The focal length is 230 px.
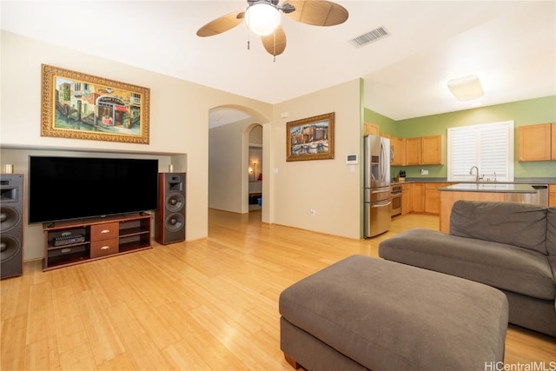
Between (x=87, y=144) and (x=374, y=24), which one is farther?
(x=87, y=144)

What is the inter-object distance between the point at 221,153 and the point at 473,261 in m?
6.85

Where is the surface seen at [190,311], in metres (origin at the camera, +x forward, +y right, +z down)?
(1.94, -0.73, 1.06)

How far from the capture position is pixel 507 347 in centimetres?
150

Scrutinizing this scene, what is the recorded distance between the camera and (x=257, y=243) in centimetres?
389

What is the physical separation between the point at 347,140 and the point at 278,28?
8.00 ft

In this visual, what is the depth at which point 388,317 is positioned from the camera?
3.33 ft

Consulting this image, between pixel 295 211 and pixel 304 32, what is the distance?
11.0 feet

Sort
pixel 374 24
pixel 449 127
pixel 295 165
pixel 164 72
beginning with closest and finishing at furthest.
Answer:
pixel 374 24, pixel 164 72, pixel 295 165, pixel 449 127

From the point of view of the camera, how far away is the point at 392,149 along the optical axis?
6621mm

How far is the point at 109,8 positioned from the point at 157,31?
18.0 inches

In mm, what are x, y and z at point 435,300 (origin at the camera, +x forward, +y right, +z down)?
(1123, 764, 556)

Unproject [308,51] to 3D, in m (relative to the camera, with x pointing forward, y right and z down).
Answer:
(3.06, 0.41, -1.77)

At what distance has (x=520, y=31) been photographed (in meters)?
2.69

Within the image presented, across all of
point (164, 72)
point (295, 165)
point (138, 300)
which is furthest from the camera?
point (295, 165)

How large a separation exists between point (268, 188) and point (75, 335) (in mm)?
4157

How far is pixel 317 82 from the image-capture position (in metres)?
4.14

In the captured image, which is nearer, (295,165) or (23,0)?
(23,0)

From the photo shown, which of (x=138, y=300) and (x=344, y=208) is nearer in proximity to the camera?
(x=138, y=300)

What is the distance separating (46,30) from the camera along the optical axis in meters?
2.59

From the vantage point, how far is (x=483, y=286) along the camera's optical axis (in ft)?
4.26

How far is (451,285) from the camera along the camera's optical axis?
1275 millimetres

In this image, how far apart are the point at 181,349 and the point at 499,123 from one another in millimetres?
7648
